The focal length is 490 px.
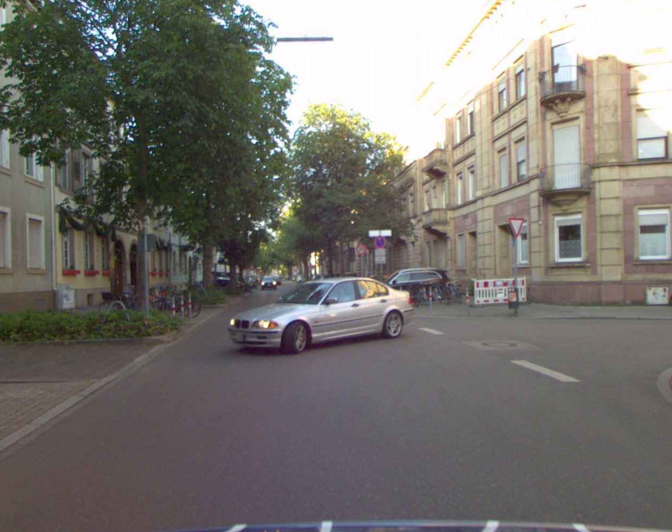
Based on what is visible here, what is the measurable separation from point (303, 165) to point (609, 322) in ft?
87.1

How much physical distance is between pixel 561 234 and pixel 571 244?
12.9 feet

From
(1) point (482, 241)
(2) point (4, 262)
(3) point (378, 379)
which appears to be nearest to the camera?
(3) point (378, 379)

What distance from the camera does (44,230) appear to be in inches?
766

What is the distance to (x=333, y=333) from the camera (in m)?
9.72

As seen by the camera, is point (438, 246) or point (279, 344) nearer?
point (279, 344)

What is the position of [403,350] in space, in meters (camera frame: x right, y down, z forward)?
(1.37, 1.74, 10.01)

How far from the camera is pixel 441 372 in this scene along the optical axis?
782 cm

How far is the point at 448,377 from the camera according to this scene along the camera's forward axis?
24.7 ft

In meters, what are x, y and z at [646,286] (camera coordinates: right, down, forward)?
(11.05, 0.76, 17.61)

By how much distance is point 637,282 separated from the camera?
58.2 ft

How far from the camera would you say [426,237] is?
114 feet

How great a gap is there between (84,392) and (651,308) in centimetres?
1810

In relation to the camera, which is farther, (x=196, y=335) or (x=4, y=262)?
(x=4, y=262)

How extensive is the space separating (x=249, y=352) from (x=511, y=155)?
1752 cm

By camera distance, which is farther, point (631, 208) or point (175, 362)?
point (631, 208)

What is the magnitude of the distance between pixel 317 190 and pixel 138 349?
78.9ft

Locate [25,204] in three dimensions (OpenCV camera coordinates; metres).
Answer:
(-11.50, -2.26, 18.01)

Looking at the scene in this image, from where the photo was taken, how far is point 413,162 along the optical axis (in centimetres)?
3760

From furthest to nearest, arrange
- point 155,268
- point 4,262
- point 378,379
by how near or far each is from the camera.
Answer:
point 155,268 → point 4,262 → point 378,379

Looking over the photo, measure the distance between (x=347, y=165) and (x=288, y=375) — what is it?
27985mm

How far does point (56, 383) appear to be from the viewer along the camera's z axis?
7.78 m

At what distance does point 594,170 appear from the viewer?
1813 centimetres
